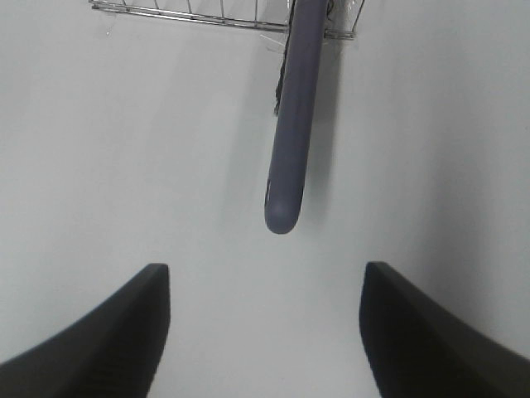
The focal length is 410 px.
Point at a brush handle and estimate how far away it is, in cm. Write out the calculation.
Pixel: (286, 182)
Endpoints: (278, 113), (311, 118)
Apparent span = sqrt((311 - 278)^2 + (118 - 113)^2) = 33 px
Real span ≈ 2.7 cm
Distance from the camera = focal length * real span / apparent span = 410 * 2.7 / 33 = 33.5 cm
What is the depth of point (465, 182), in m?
0.450
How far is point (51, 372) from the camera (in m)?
0.066
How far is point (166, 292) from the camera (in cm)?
11.7
